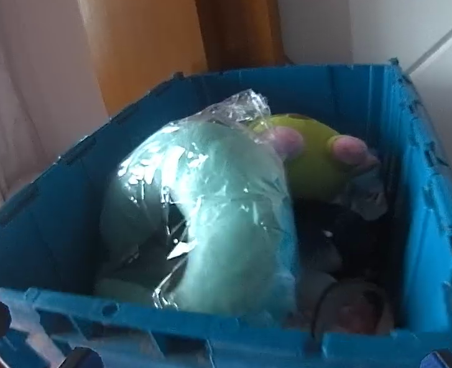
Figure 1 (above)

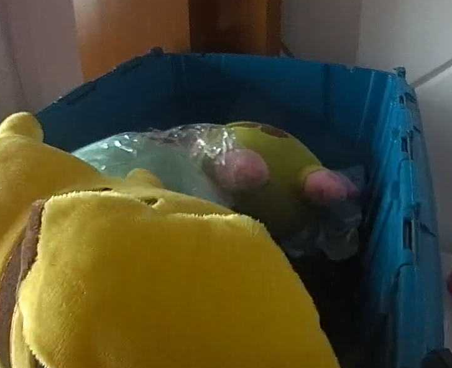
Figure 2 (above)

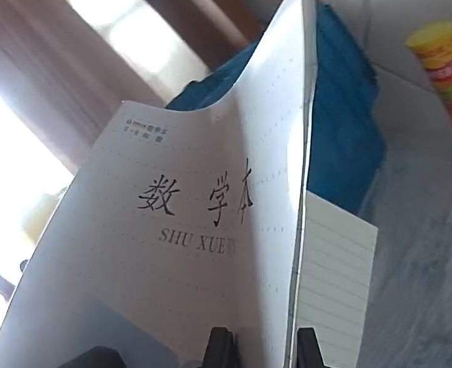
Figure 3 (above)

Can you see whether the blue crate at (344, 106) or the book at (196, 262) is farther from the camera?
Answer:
The blue crate.
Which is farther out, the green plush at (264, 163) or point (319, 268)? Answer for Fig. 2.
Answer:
Point (319, 268).
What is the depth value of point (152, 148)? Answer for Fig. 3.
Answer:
19.6 cm.
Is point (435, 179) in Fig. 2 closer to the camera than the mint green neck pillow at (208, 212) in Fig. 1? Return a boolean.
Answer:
False
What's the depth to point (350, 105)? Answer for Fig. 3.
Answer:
53.9 cm.
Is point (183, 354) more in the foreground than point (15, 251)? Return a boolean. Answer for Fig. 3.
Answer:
True
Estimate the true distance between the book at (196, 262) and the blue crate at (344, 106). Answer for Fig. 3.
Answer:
43.7 cm.
